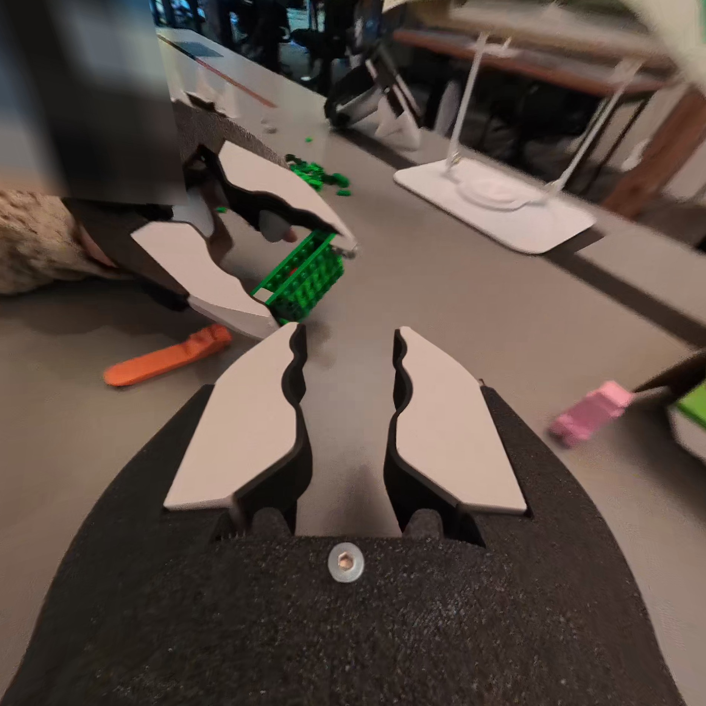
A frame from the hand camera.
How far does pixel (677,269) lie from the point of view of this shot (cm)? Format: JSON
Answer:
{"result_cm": 33.8}
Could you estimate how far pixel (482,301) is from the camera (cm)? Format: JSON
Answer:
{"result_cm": 26.9}
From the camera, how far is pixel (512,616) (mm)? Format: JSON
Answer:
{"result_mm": 44}
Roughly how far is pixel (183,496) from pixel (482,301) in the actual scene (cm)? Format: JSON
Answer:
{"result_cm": 26.5}
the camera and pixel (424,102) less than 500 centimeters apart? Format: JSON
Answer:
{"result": true}
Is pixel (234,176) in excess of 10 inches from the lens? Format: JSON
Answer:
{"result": false}
